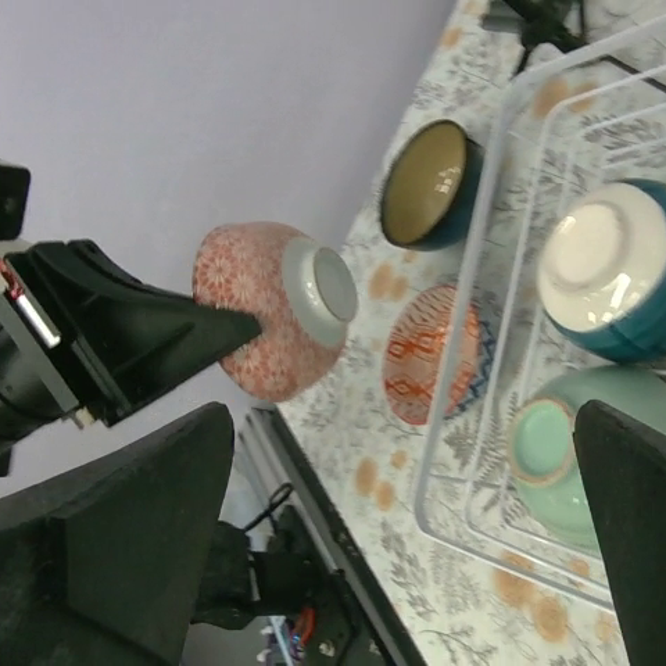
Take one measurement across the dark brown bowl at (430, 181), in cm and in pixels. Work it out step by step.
True size: about 12.6 cm
Edge pixels: (415, 249), (445, 119)
Size in pixels = sqrt((445 - 415)^2 + (249 - 119)^2) = 133 px
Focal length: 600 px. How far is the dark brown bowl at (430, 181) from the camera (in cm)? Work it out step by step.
Depth = focal length * true size / size in pixels = 600 * 12.6 / 133 = 56.8 cm
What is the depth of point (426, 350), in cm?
53.7
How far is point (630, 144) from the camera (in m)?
0.458
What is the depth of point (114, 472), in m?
0.096
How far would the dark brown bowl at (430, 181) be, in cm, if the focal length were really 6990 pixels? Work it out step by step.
Depth = focal length * true size / size in pixels = 6990 * 12.6 / 133 = 662.2 cm
